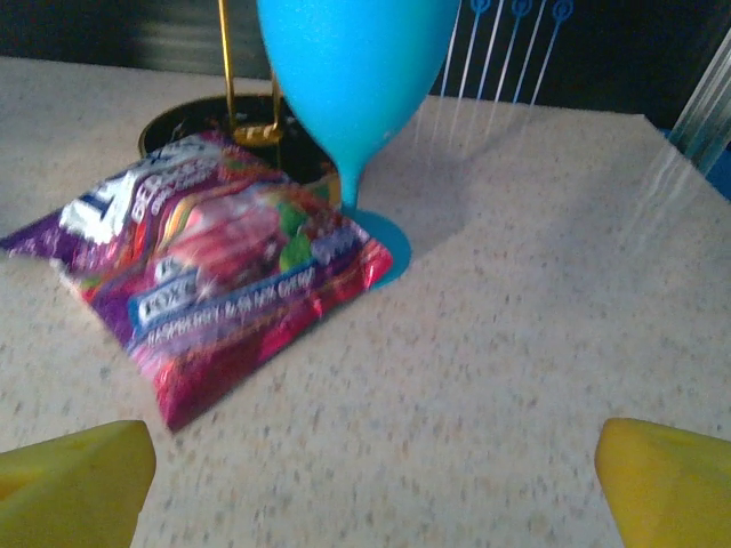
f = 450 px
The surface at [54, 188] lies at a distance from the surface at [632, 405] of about 13.7 inches.
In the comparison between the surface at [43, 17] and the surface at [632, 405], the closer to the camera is the surface at [632, 405].
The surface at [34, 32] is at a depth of 16.5 inches.
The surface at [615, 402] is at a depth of 7.8 inches.
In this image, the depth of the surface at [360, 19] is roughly 6.0 inches.
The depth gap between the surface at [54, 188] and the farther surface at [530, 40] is 5.0 inches.
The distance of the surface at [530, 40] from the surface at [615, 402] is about 13.7 inches.
